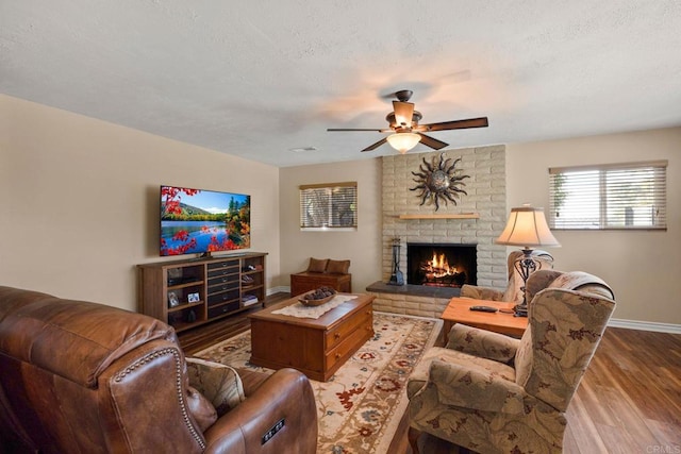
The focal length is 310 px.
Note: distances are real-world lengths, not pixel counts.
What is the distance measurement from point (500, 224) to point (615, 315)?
1.72 meters

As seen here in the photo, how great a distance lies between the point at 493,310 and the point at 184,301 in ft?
11.5

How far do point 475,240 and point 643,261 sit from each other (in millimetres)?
1908

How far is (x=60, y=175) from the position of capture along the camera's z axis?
3.05 m

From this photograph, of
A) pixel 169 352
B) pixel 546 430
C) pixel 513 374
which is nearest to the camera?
pixel 169 352

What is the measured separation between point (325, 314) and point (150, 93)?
2.45 metres

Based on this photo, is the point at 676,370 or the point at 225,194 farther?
the point at 225,194

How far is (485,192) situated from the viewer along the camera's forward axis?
14.7 ft

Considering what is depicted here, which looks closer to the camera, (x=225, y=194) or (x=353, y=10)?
(x=353, y=10)

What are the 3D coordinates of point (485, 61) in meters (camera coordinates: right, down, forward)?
(1.01, -1.16, 2.15)

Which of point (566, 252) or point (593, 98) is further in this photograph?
point (566, 252)

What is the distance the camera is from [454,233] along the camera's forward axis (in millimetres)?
4664

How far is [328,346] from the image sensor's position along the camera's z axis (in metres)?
2.59

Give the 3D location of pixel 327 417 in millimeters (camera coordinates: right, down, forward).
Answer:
(-90, 1290, 2092)

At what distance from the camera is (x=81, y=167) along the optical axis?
320cm

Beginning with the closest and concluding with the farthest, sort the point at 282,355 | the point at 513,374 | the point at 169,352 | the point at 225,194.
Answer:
the point at 169,352 → the point at 513,374 → the point at 282,355 → the point at 225,194

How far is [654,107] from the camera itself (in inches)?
119

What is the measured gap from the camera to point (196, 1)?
1.58 meters

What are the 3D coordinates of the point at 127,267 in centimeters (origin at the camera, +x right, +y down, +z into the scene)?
(-249, 47, 361)

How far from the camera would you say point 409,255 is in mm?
4988

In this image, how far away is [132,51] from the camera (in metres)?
2.01

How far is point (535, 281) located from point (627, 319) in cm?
306

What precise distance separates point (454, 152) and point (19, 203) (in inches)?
199
